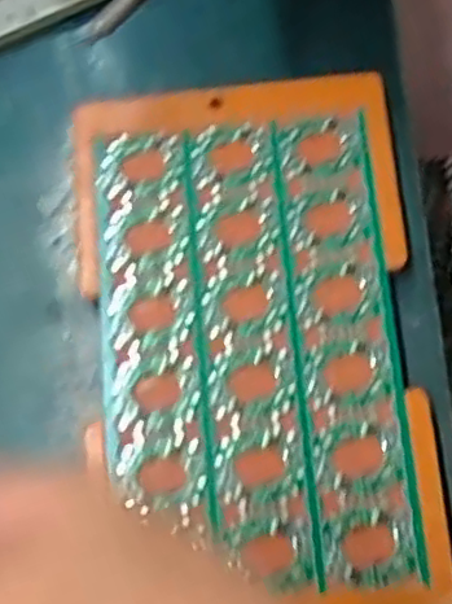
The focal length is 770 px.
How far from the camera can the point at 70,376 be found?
13.35 inches

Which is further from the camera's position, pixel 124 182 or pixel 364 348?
pixel 124 182

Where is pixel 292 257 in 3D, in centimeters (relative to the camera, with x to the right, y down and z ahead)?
(2.8, -1.9, 33.0)

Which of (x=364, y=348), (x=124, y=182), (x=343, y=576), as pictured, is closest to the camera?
(x=343, y=576)

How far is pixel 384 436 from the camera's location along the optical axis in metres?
0.30

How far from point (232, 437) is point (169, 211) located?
0.335ft

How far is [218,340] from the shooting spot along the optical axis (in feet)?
1.05

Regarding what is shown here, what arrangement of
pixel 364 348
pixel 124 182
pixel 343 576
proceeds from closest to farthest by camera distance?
pixel 343 576 → pixel 364 348 → pixel 124 182

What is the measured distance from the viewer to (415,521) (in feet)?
0.96

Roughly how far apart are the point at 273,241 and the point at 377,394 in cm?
7.9

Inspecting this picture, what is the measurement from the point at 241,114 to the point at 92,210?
79mm

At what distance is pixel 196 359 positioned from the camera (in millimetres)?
319

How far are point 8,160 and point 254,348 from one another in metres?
0.15

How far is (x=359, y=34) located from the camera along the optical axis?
0.40 meters

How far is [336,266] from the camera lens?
0.33 metres

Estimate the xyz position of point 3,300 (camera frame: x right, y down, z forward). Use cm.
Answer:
(-9.8, -0.1, 34.8)

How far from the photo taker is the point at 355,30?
397mm

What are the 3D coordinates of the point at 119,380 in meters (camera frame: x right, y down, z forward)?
(-0.043, 0.032, 0.318)

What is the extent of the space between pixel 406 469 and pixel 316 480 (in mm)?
36

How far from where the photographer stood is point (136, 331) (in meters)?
0.33

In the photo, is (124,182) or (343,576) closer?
(343,576)

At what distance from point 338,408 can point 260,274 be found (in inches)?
2.61

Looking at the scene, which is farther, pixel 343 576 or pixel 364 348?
pixel 364 348
